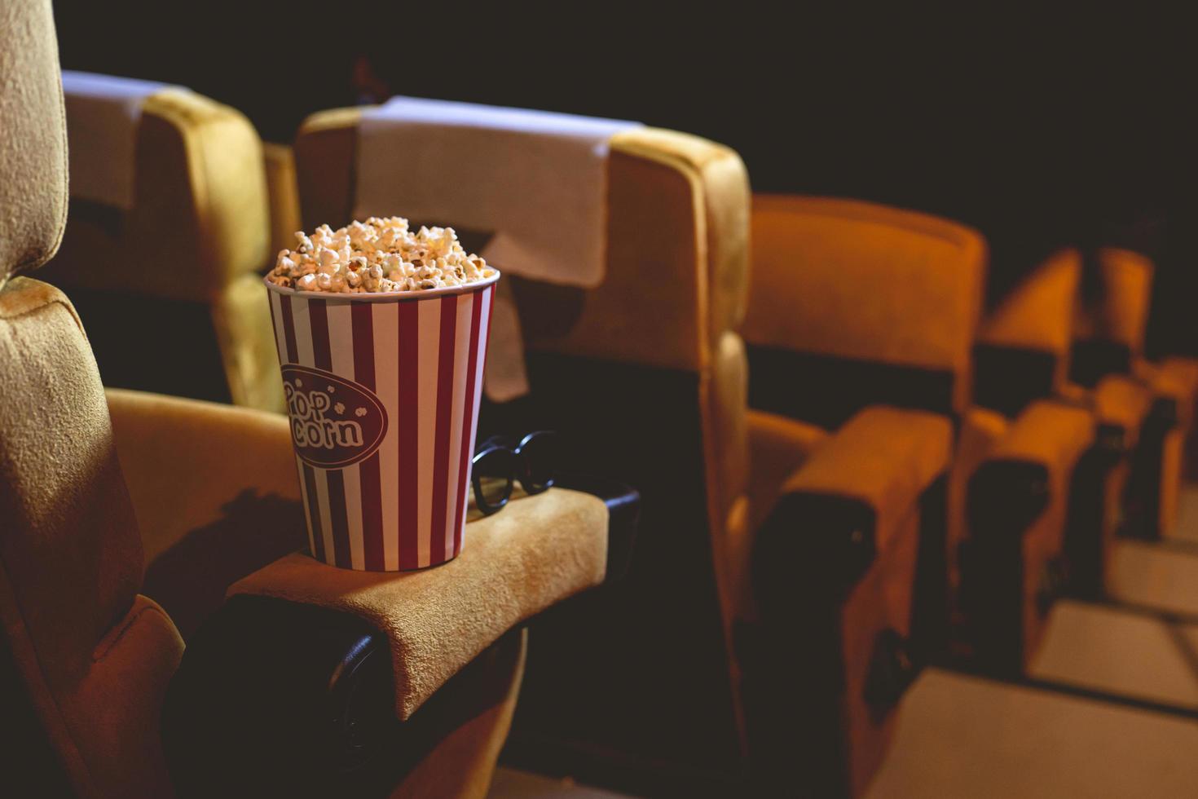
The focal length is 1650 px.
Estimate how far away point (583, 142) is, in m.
1.468
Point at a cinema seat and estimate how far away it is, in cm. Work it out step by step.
Position in the image: (173, 243)
Opposite edges: (143, 90), (208, 399)
Size in the image = sqrt((208 - 143)^2 + (399 - 90)^2) = 316 px
True size: about 33.7 cm
Depth = focal length * true size / size in the image = 1650 * 33.7 / 316 = 176.0 cm
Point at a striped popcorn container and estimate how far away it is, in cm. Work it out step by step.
Position in the image: (384, 418)
Opposite edges: (384, 293), (386, 569)
Size in the image = sqrt((386 - 384)^2 + (569 - 293)^2) = 276 px
True size: about 17.1 cm
Depth = focal length * true size / size in the image = 1650 * 17.1 / 276 = 102.2 cm
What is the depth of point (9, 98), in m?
0.885
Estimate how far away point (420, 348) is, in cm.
100.8
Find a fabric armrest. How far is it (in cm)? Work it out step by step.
Position in the image: (459, 586)
Opposite edges: (229, 593), (606, 543)
Size in the image = sqrt((606 - 229)^2 + (593 - 543)^2) = 380 px
True size: about 24.3 cm
Depth = focal length * true size / size in the image = 1650 * 24.3 / 380 = 105.5 cm
